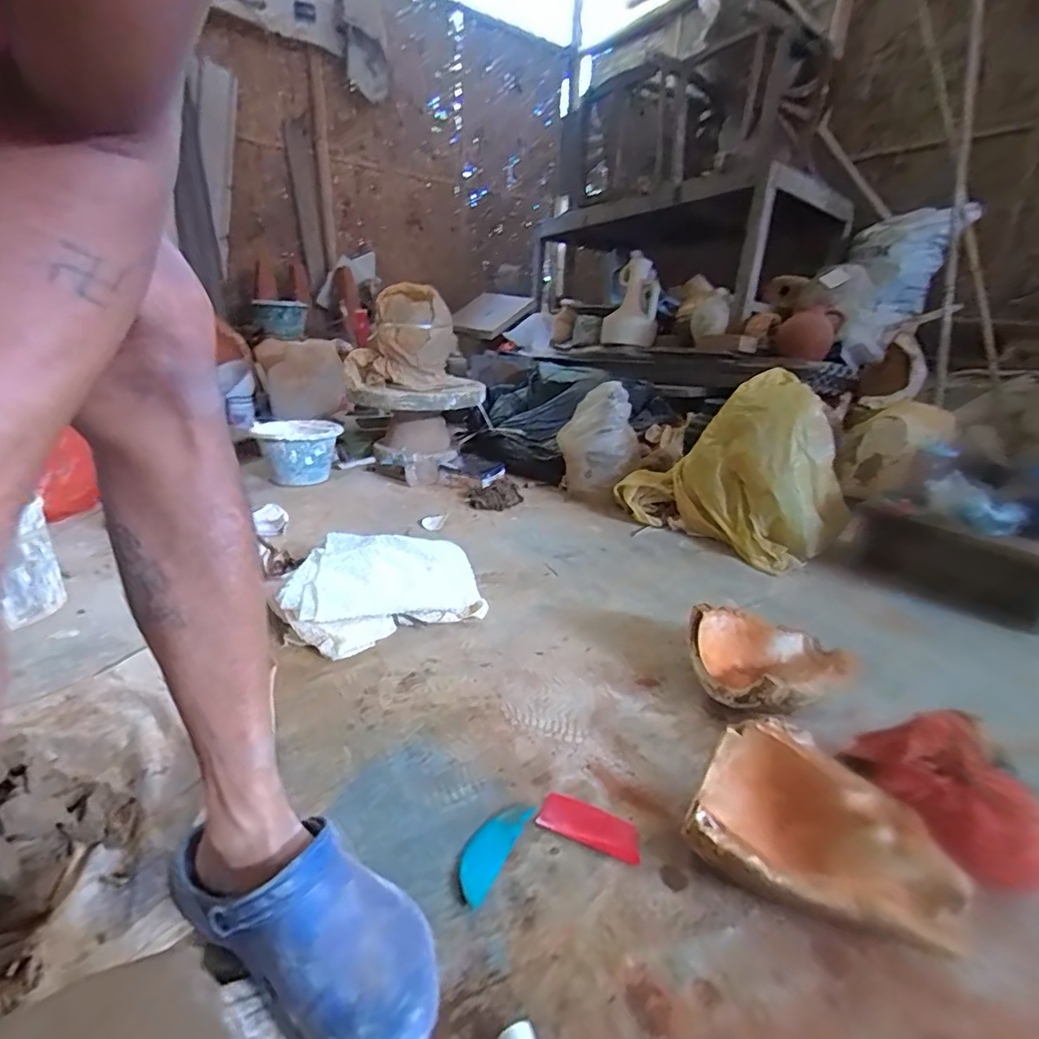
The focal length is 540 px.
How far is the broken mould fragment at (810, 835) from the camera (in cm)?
52.6
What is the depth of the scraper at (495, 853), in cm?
55.2
